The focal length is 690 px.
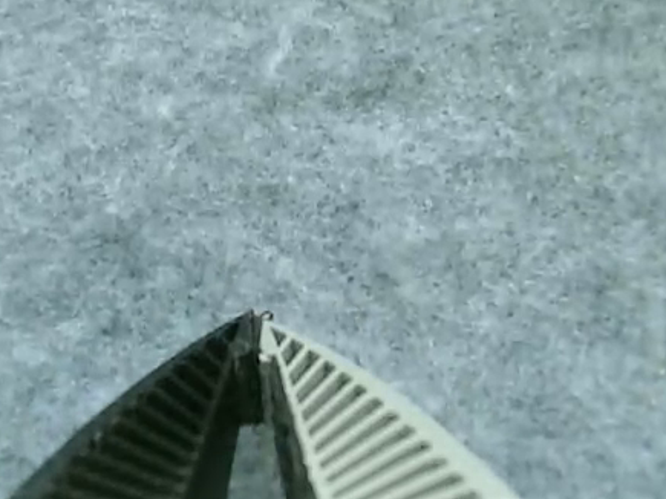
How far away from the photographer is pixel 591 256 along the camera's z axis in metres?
0.135

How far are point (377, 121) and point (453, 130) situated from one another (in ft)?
0.049

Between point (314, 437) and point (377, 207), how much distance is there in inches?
2.02

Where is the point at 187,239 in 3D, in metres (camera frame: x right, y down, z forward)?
(-0.028, -0.002, 0.131)

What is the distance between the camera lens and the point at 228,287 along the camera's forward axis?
131mm

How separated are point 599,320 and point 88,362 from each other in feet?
0.316

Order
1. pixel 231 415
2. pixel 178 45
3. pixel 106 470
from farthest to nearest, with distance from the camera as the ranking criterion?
pixel 178 45, pixel 231 415, pixel 106 470

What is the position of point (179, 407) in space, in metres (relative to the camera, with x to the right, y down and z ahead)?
(-0.023, 0.024, 0.103)

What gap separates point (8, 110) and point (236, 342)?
0.064 m

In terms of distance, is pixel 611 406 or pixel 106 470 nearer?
pixel 106 470

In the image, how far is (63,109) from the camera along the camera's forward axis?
0.132 metres

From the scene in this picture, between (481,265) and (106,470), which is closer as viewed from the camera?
(106,470)

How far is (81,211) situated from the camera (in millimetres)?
130

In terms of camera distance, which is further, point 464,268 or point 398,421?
point 464,268

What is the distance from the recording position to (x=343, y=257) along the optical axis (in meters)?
0.132

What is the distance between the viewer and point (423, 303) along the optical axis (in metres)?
0.132

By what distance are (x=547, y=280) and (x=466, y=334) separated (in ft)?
0.061

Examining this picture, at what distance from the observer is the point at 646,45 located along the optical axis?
140 mm

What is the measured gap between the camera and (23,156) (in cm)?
13.1

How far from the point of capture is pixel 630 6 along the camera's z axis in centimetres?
14.0

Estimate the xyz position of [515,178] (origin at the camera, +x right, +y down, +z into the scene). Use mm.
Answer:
(35, -14, 136)

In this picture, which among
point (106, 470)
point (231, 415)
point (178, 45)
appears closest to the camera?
point (106, 470)
